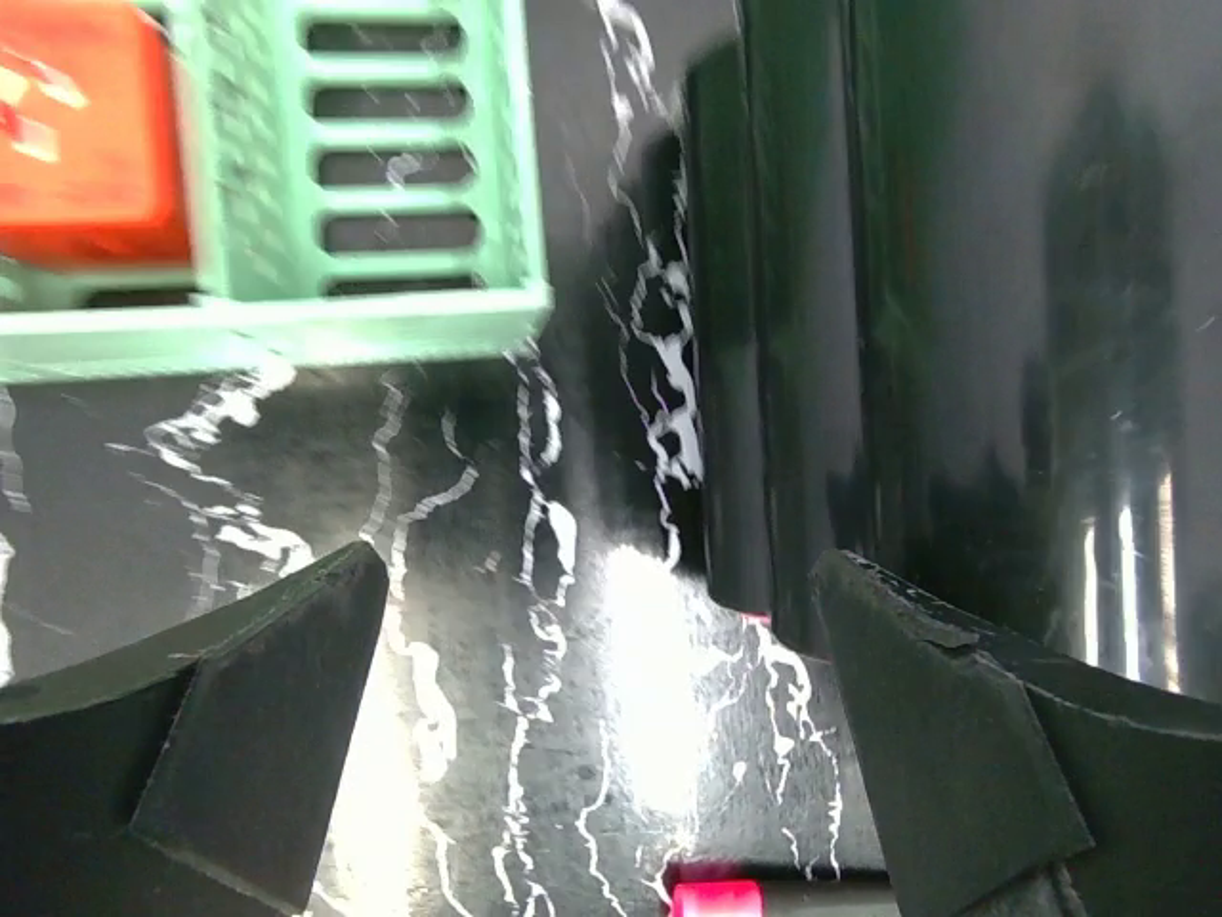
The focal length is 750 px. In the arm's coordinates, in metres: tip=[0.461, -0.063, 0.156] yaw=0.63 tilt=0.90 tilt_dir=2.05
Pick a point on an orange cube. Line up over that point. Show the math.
Orange cube: pixel (90, 172)
Where the gripper would land: (537, 523)
Gap right in the picture: about -0.129 m
Gap up in the picture: about 0.098 m
Picture right, in the arm's axes = (cos(yaw), sin(yaw)) = (cos(0.63), sin(0.63)) = (0.808, 0.589)
Picture up, in the arm's axes = (-sin(yaw), cos(yaw)) = (-0.589, 0.808)
Move = gap right * picture right + gap up * picture up = -0.129 * (0.808, 0.589) + 0.098 * (-0.589, 0.808) = (-0.162, 0.003) m
Goal = tip + move = (0.461, -0.063) + (-0.162, 0.003) = (0.299, -0.060) m
Length of the move = sqrt((-0.162)^2 + 0.003^2) = 0.162 m
Lined up before moving (within 0.02 m)? 0.162 >= 0.02, so no
